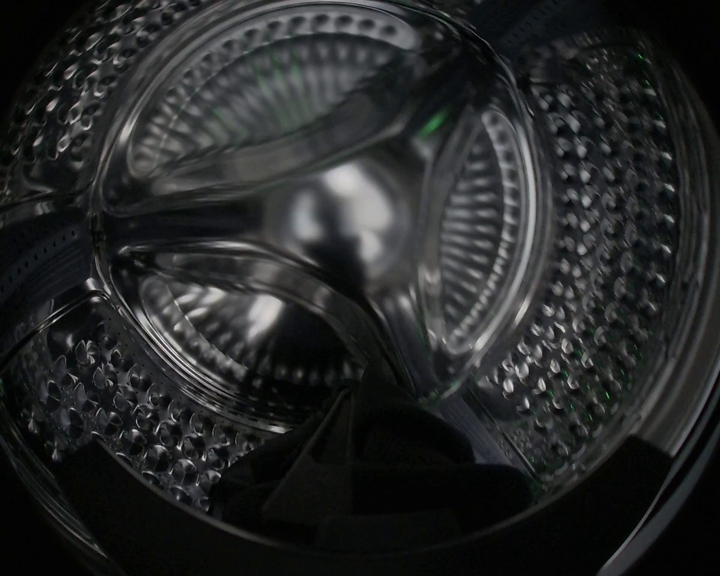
Query: Kindly provide the distance between pixel (479, 368) and pixel (463, 377). (Unit: cm) Just the number.
Result: 2.6
Query: Estimate the distance that separates pixel (537, 327) and pixel (528, 383). (Unit: cm) Just the number.
Result: 7.0
Query: Which is nearer to the camera, would you say: pixel (463, 377) or pixel (494, 397)?
Result: pixel (494, 397)
